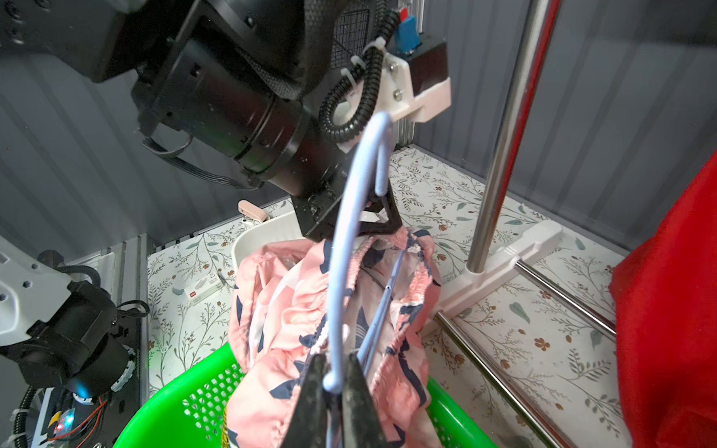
depth reading for the spot at [313, 386]: 7.3 centimetres
camera-nearest of the spot at [378, 57] and the spot at [633, 148]: The spot at [378, 57]
range to the spot at [578, 311]: 39.2 centimetres
camera depth of the spot at [335, 180]: 18.6 centimetres
straight-line distance the spot at [633, 148] to the spot at [228, 281]: 68.4 centimetres
the spot at [547, 312] z-depth: 40.6 centimetres
